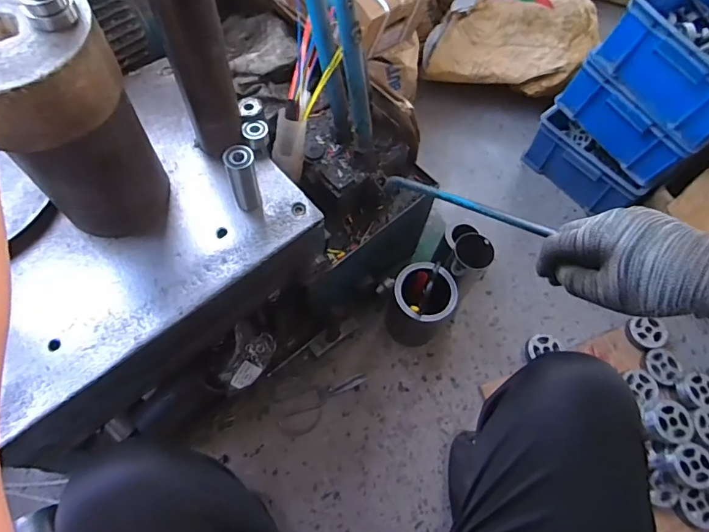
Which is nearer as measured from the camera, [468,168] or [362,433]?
[362,433]

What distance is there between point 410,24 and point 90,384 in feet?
3.37

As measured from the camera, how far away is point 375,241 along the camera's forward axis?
3.014 ft

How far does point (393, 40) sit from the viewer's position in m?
1.10

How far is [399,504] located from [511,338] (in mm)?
421

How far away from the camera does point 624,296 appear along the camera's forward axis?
356mm

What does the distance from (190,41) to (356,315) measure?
2.139 feet

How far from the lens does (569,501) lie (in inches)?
18.20

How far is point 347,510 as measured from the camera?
87.5 centimetres

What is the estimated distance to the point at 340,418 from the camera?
3.084ft

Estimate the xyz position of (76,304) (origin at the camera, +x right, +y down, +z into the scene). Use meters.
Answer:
(-0.327, 0.045, 0.550)

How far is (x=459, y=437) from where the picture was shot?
2.966 ft

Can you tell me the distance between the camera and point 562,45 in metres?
1.23

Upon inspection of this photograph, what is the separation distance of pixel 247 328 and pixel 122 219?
0.38m

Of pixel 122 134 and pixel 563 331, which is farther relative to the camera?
pixel 563 331

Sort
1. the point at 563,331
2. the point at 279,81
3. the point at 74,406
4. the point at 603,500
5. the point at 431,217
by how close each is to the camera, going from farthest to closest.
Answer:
the point at 431,217, the point at 563,331, the point at 279,81, the point at 74,406, the point at 603,500

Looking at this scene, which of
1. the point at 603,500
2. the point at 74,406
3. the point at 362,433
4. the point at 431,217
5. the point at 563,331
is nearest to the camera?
the point at 603,500

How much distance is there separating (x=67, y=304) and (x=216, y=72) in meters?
0.32

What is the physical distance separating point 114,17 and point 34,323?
0.55 m

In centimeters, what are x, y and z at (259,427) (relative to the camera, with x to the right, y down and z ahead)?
(-18.7, 31.9, 92.0)

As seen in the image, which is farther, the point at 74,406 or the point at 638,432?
the point at 74,406

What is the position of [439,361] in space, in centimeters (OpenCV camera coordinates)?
(18.4, 20.8, 100.6)

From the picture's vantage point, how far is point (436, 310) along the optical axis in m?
0.87
